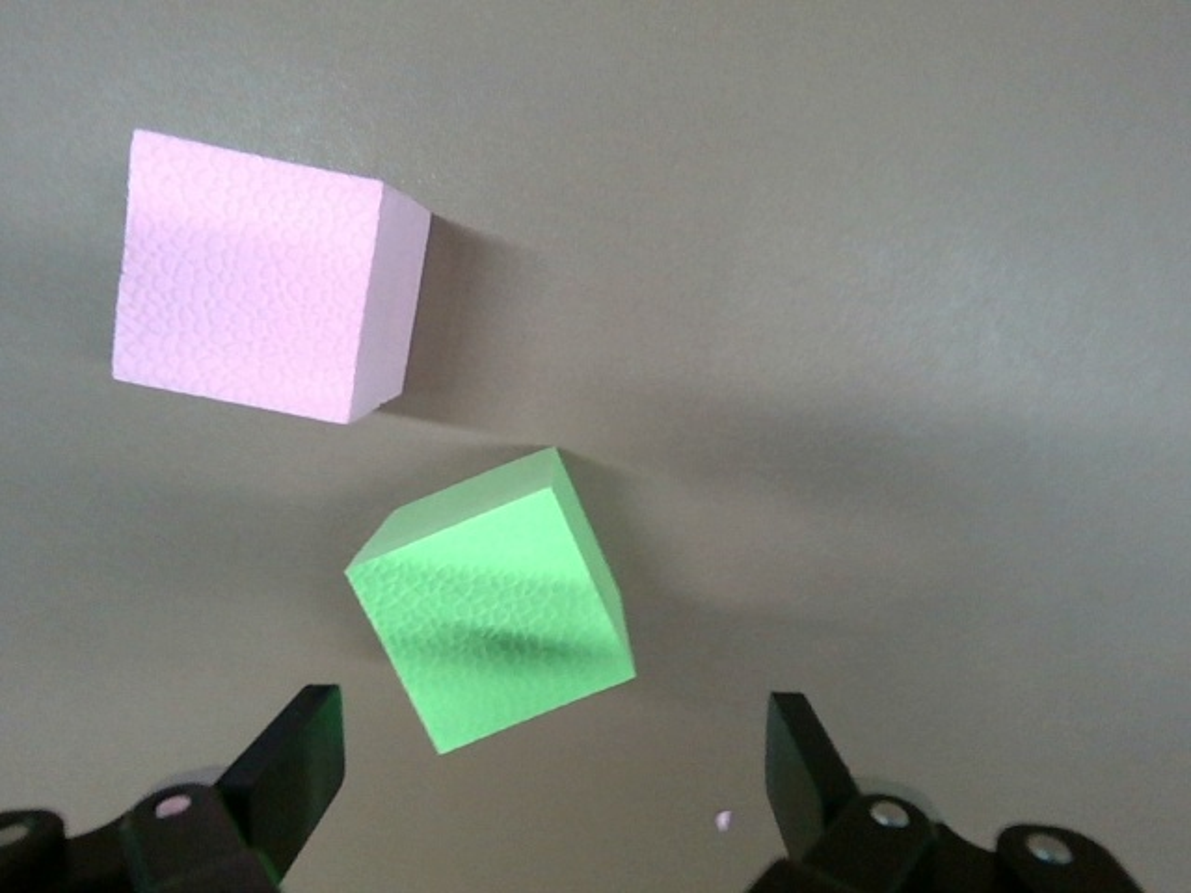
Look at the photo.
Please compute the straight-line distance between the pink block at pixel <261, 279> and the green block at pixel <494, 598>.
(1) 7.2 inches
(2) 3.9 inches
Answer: 2
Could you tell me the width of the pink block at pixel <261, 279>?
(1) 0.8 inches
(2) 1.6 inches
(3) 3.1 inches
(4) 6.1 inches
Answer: 3
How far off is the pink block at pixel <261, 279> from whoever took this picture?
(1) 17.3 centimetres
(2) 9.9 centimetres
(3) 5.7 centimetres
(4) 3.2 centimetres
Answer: 1
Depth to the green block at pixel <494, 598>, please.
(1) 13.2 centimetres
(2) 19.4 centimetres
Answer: 2
